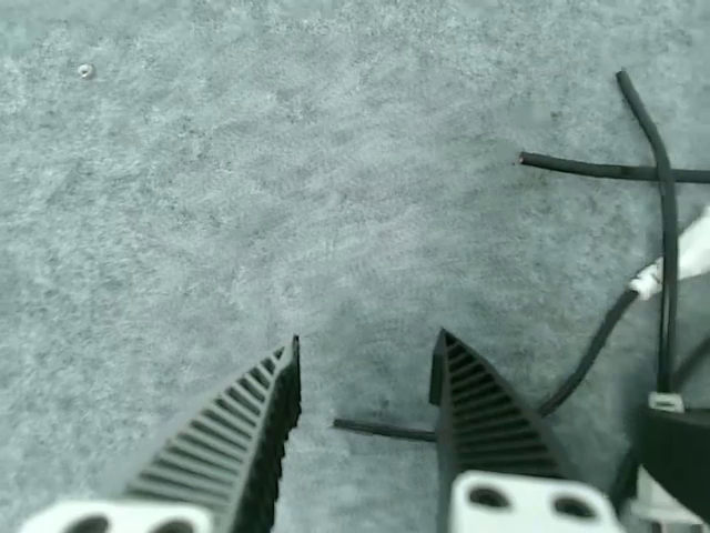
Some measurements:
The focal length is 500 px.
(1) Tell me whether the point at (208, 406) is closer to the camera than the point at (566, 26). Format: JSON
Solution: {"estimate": true}
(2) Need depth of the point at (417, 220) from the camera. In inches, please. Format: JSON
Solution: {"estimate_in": 6.1}
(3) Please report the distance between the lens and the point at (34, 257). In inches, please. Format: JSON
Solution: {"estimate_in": 5.7}
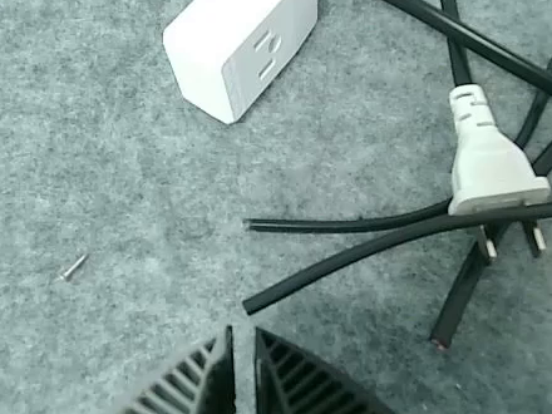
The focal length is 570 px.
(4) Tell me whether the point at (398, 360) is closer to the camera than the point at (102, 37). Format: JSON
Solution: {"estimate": true}
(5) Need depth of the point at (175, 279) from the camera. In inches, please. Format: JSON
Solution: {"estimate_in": 5.3}
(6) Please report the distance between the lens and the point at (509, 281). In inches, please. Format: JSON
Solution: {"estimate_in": 5.3}
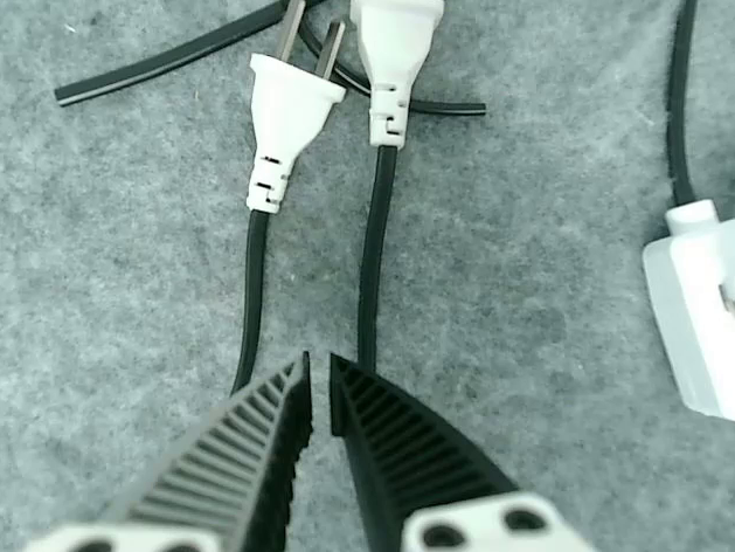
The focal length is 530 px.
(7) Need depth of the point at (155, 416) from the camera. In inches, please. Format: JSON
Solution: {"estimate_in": 5.1}
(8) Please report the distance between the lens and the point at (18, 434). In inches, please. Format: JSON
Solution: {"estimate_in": 5.0}
